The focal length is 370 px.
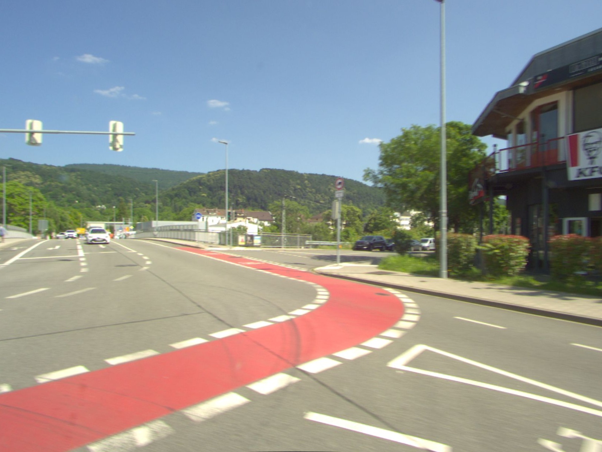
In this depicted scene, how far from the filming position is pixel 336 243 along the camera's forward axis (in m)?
39.2

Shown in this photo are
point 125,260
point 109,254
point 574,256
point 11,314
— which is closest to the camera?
point 11,314

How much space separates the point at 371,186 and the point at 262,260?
8.08 metres

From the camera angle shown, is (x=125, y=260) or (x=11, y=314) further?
(x=125, y=260)

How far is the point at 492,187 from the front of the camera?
17210mm

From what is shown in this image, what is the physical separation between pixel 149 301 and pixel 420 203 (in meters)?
16.7

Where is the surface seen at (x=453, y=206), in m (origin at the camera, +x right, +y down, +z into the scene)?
(8.00, -0.99, 19.52)

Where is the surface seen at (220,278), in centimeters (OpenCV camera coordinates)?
(-267, 167, 1222)

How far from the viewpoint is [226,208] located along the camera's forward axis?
3397cm

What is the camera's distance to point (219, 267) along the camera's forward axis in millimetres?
15853

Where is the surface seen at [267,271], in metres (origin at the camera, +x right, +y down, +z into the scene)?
(-1.36, 1.77, 14.88)

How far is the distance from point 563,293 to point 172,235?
48726 mm

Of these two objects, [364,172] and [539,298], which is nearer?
[539,298]

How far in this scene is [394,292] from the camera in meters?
10.3

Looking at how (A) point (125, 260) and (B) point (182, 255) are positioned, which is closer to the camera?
(A) point (125, 260)

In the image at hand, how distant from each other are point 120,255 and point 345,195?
13269 mm

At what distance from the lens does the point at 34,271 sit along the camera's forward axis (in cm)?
1353

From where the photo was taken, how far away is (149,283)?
10.5 metres

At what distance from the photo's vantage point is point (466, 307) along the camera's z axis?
8452 millimetres

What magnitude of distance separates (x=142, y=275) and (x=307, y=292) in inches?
248

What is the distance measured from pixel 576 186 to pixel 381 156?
34.3 ft

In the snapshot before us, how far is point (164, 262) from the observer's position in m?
17.6

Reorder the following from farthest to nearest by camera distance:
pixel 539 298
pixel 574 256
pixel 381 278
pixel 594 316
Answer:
pixel 381 278, pixel 574 256, pixel 539 298, pixel 594 316
